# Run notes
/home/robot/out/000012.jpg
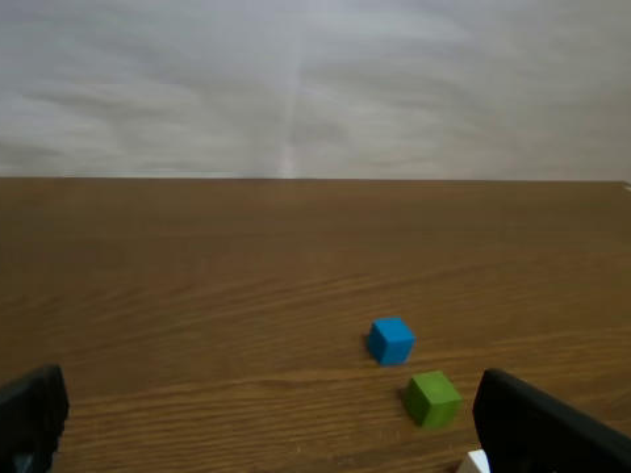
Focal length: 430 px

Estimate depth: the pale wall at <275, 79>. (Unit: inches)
23.5 inches

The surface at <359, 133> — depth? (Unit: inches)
27.3 inches

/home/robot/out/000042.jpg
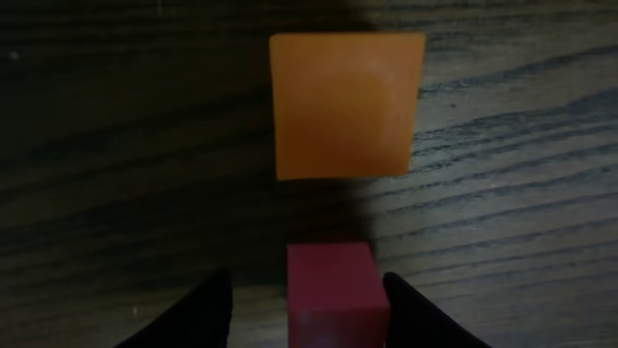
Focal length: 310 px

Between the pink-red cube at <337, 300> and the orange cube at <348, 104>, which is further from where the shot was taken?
the pink-red cube

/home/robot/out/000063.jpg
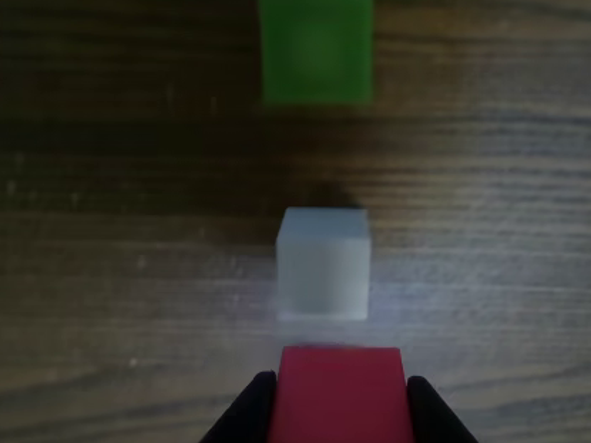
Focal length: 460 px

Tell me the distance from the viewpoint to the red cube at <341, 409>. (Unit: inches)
3.3 inches

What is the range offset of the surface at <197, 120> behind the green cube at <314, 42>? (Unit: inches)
1.4 inches

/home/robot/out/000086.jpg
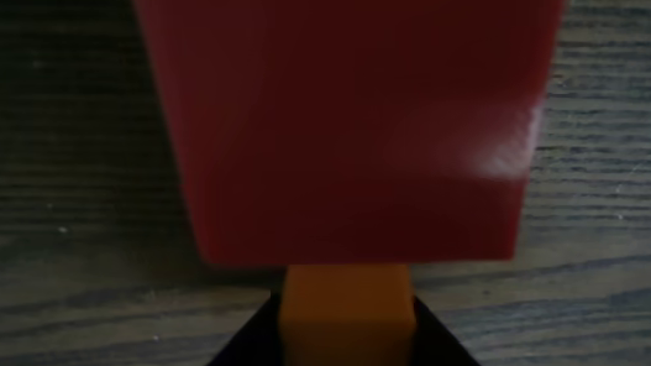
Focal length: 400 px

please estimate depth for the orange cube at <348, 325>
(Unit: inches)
2.9 inches

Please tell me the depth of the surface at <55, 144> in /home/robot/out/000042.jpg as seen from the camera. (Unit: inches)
3.3 inches

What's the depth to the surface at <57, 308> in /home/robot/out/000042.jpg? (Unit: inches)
4.2 inches

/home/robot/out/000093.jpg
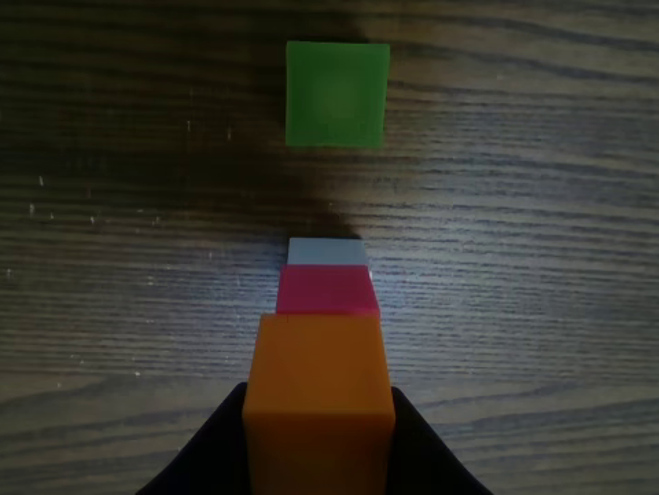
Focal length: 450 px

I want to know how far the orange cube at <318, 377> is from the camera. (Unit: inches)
3.1 inches

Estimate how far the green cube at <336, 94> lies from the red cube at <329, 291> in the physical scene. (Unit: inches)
2.0 inches

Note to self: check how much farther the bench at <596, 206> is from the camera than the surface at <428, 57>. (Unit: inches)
0.8 inches

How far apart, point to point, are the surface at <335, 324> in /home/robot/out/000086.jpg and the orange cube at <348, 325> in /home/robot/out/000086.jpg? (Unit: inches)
0.1 inches

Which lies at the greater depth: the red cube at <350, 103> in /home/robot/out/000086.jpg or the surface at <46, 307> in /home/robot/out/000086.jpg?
the surface at <46, 307> in /home/robot/out/000086.jpg

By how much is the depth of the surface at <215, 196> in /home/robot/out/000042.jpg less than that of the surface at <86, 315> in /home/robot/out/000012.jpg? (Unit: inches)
9.7 inches

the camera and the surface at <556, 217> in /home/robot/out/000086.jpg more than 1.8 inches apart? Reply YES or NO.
YES

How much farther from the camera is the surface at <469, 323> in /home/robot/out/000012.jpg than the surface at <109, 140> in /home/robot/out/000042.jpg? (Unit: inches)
13.9 inches

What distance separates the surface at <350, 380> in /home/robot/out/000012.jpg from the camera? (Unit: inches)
13.4 inches

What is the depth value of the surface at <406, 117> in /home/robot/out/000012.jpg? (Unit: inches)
27.9 inches

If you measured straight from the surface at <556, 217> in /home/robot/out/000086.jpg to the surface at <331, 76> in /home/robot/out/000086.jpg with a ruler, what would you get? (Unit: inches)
2.8 inches

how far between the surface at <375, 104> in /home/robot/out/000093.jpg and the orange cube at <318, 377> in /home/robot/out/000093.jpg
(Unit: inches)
2.9 inches

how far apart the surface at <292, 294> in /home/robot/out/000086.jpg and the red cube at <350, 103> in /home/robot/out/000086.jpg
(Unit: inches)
1.7 inches

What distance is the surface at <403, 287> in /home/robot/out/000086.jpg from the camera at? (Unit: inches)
3.2 inches

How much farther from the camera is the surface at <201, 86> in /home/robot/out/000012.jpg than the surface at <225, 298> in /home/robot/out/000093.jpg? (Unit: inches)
15.7 inches

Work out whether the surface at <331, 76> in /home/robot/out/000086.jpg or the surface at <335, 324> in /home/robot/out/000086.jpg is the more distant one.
the surface at <335, 324> in /home/robot/out/000086.jpg

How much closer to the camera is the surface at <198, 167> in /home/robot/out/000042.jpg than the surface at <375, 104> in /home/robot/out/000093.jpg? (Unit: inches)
1.2 inches

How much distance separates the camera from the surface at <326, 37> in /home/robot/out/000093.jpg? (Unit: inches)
5.3 inches

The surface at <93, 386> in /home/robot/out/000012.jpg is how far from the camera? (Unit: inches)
11.2 inches

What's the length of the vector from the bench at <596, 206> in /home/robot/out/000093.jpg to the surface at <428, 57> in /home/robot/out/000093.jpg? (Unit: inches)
3.2 inches

